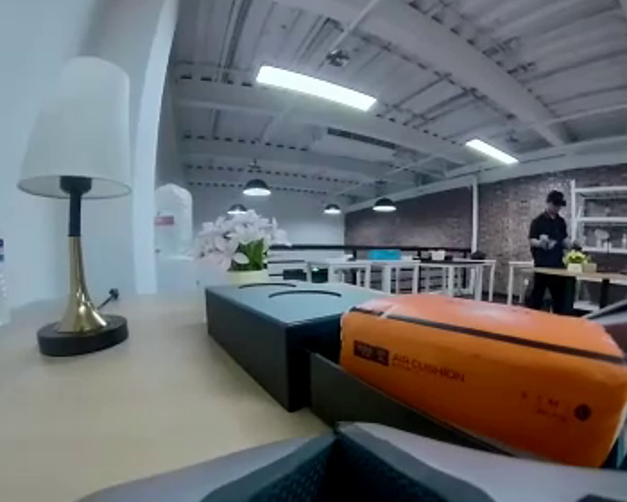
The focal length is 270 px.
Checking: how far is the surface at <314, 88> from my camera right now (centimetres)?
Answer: 232.4cm.
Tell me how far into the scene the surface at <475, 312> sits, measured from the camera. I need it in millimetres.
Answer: 140mm.
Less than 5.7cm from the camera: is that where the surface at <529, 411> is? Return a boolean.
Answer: False
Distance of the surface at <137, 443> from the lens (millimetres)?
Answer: 132mm.
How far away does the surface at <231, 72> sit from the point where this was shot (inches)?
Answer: 106.4in.
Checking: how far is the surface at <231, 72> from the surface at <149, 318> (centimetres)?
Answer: 311.8cm.
